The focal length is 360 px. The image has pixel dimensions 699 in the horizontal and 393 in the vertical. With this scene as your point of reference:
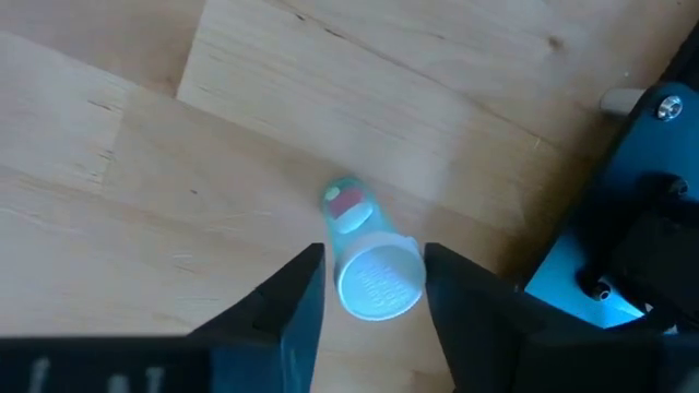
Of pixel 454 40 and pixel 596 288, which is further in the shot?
pixel 596 288

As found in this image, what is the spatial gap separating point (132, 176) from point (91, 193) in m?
0.018

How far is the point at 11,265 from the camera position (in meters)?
0.140

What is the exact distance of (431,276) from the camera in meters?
0.104

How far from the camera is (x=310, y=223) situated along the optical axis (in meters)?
0.153

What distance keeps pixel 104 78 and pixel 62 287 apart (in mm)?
92

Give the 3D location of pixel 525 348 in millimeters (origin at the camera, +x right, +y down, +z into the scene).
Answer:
(32, 28, 61)

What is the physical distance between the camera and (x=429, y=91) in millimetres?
140

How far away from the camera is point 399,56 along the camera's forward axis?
0.133 meters

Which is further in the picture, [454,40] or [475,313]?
[454,40]

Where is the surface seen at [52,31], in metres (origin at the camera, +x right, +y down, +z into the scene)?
(-0.097, -0.054, 0.114)

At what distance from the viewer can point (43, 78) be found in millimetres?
118

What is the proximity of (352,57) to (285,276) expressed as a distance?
90mm

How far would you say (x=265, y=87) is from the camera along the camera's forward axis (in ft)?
0.428

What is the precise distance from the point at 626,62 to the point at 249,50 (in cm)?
15.7

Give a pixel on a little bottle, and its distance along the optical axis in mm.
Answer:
(372,265), 89 mm

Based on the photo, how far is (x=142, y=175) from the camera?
135 mm

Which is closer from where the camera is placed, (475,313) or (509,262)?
(475,313)
